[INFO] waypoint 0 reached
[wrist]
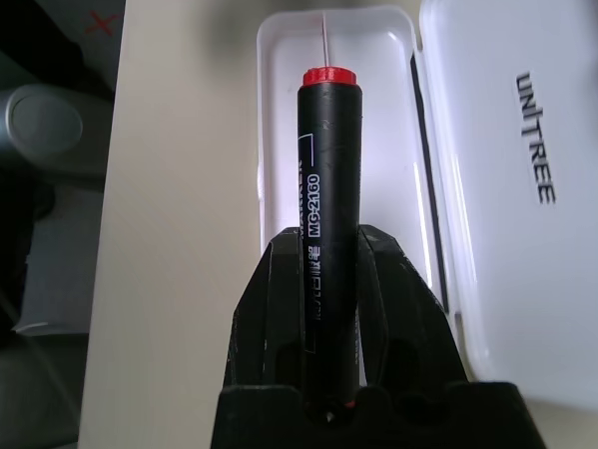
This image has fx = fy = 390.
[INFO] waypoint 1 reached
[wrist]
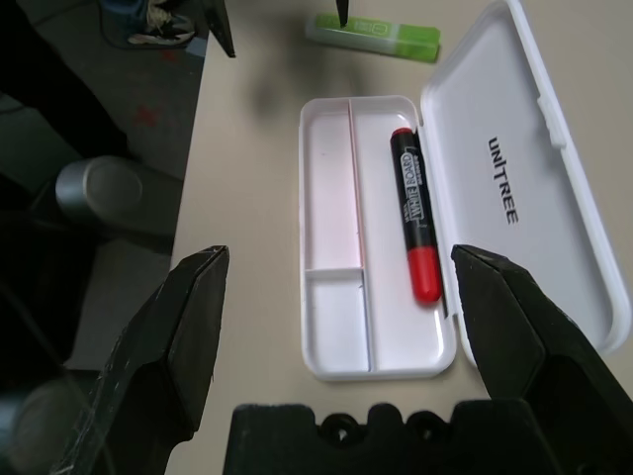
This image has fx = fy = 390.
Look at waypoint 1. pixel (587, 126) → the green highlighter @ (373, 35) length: 17.8 centimetres
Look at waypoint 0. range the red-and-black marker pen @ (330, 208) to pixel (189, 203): 11.9 centimetres
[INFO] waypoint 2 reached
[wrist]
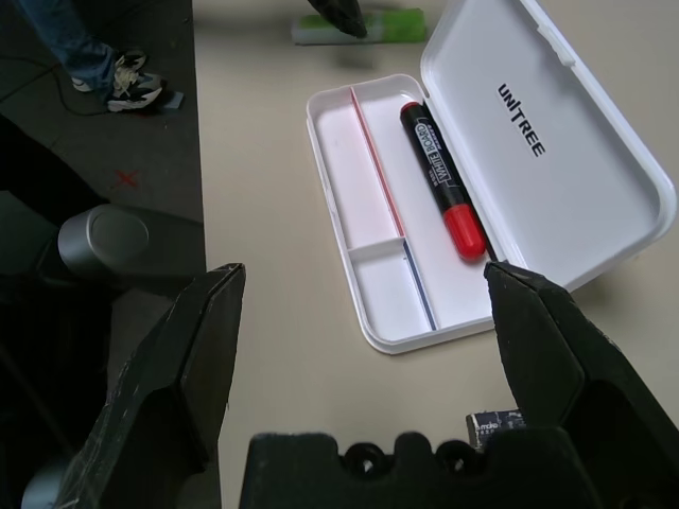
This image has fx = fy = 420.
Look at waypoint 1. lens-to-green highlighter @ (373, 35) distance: 31.9 centimetres
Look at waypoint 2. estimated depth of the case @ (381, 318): 24.1 centimetres
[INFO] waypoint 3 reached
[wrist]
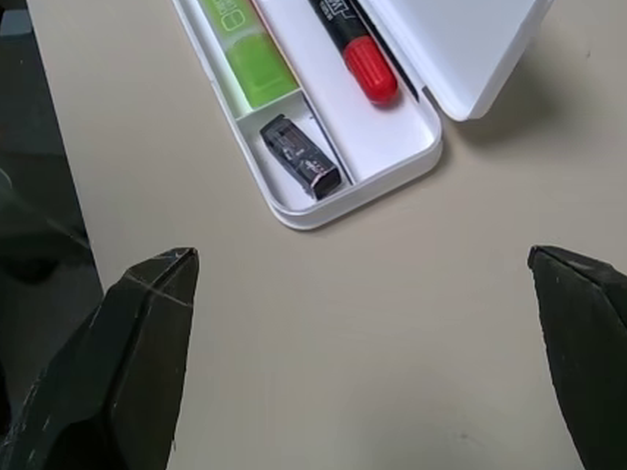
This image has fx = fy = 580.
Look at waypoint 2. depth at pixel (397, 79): 31.2 centimetres
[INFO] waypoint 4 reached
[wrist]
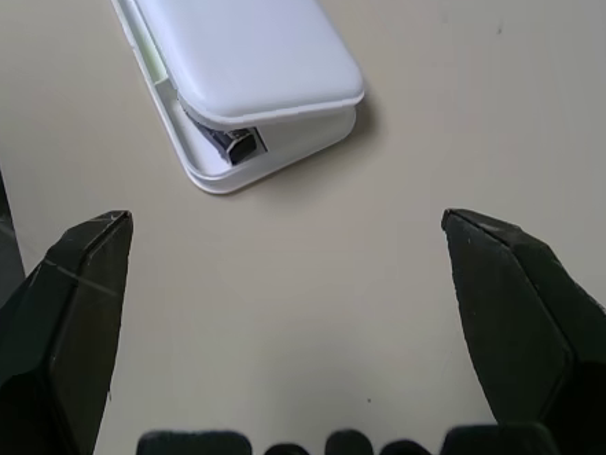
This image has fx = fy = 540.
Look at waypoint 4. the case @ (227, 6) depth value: 23.4 centimetres
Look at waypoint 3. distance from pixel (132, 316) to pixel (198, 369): 16.6 centimetres
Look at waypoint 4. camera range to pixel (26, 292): 8.5 centimetres
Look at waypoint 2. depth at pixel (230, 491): 21.1 centimetres
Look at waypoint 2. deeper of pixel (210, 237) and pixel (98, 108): pixel (98, 108)
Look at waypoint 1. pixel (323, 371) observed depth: 22.2 centimetres
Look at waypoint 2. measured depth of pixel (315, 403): 22.6 centimetres
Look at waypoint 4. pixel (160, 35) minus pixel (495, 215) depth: -3.3 centimetres
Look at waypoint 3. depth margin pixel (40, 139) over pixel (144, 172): 94.2 centimetres
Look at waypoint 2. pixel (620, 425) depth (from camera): 7.0 centimetres
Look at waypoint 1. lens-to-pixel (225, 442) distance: 21.5 centimetres
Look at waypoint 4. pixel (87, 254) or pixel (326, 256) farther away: pixel (326, 256)
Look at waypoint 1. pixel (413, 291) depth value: 23.4 centimetres
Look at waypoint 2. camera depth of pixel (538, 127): 22.0 centimetres
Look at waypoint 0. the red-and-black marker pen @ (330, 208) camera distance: 10.9 centimetres
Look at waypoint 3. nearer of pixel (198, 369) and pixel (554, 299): pixel (554, 299)
